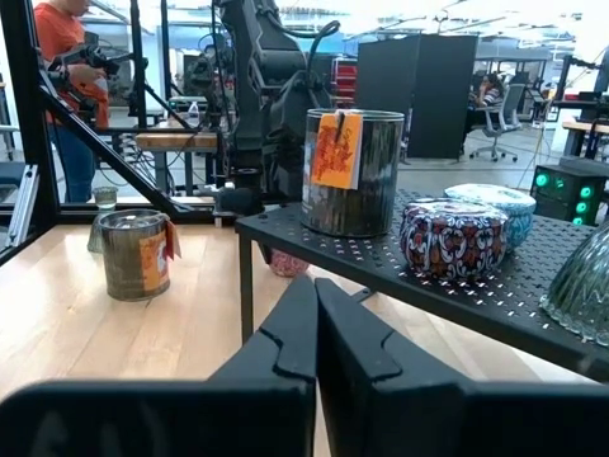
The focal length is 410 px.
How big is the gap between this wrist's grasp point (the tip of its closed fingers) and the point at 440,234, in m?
0.179

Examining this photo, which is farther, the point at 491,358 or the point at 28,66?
the point at 28,66

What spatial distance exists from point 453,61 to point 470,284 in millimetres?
3504

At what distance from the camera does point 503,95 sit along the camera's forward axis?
12.612 feet

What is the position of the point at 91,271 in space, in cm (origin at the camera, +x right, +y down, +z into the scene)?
(-29.3, 5.8, 54.7)

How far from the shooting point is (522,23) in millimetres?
3701

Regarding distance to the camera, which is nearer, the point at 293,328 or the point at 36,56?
the point at 293,328

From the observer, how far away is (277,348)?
6.7cm

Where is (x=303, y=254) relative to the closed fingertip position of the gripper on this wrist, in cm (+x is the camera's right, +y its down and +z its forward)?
(-0.5, 0.1, 20.7)

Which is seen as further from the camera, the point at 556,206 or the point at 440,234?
the point at 556,206

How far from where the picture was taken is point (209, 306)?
47.6 centimetres

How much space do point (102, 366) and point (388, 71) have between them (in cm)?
339.9

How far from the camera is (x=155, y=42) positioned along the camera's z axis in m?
2.144

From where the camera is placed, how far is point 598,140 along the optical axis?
275.6 cm

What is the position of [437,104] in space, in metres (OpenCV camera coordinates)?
(1.084, -1.018, 3.452)

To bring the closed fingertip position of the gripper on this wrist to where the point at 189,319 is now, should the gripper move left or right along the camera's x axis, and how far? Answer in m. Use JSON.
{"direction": "left", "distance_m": 0.132}

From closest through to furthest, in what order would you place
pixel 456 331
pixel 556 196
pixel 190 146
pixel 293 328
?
pixel 293 328 < pixel 456 331 < pixel 190 146 < pixel 556 196

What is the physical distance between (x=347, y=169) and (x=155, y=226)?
10.56 inches

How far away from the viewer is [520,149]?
151.66 inches

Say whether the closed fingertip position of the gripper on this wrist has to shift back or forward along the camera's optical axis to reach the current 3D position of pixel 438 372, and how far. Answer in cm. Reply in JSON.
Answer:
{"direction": "back", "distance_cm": 4.8}

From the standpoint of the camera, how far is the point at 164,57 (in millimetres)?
2074

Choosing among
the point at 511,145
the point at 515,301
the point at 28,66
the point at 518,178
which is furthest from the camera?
the point at 511,145

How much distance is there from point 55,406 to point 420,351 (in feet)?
0.179

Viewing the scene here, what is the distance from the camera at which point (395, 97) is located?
3.360 m

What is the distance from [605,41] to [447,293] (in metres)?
4.281

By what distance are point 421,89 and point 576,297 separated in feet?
11.494

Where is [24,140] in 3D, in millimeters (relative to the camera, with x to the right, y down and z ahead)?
(-482, -152, 675)
